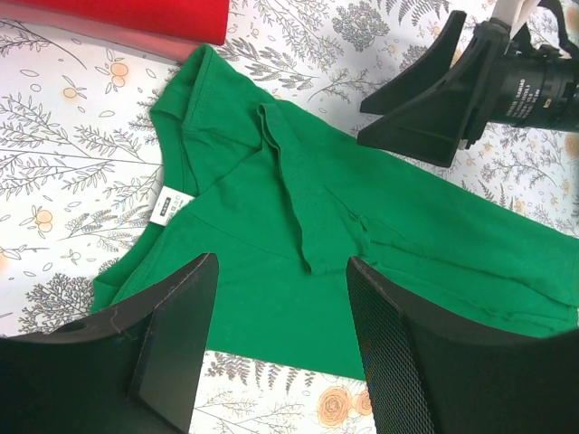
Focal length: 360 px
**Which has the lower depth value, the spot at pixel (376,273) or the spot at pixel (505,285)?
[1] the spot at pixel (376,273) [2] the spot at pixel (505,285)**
[1] the spot at pixel (376,273)

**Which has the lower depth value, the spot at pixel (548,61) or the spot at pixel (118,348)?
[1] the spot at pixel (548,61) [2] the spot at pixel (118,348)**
[2] the spot at pixel (118,348)

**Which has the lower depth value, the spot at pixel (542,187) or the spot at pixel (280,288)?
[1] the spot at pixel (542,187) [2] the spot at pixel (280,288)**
[2] the spot at pixel (280,288)

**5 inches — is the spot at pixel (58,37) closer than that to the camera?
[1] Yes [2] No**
[2] No

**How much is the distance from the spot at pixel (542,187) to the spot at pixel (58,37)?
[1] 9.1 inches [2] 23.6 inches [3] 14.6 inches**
[2] 23.6 inches

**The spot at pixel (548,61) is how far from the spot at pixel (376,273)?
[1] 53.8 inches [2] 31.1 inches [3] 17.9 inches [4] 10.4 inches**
[4] 10.4 inches

